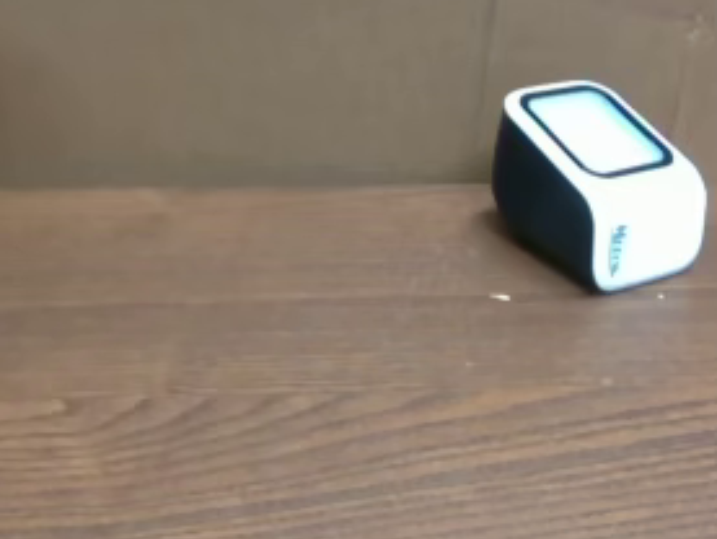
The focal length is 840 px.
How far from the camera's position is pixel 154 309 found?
464mm

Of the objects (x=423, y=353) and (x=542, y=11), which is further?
(x=542, y=11)

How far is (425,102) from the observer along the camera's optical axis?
2.016 ft

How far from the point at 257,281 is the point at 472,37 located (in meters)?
0.239

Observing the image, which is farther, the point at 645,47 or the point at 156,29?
the point at 645,47

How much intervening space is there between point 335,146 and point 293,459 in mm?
314

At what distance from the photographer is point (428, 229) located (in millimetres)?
570

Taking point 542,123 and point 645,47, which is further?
point 645,47

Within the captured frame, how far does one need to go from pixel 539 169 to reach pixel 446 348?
5.32 inches

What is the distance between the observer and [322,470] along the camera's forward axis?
0.359m

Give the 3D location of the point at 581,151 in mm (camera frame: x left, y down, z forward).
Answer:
(-129, -69, 502)

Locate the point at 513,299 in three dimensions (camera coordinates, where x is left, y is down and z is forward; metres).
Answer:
(-0.088, 0.017, 0.490)

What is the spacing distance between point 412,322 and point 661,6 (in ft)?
1.011

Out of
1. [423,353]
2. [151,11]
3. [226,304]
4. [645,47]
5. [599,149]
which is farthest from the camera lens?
[645,47]

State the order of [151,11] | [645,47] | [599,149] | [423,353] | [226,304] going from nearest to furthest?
1. [423,353]
2. [226,304]
3. [599,149]
4. [151,11]
5. [645,47]

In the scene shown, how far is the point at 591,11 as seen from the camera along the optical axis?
0.596 meters

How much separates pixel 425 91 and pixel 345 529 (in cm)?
36.7

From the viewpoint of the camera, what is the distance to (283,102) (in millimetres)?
604

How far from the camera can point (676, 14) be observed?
603 millimetres

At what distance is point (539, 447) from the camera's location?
378 millimetres

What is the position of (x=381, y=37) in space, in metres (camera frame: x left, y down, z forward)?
(-0.015, -0.161, 0.590)

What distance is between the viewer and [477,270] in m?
0.520

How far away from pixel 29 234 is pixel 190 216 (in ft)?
0.348
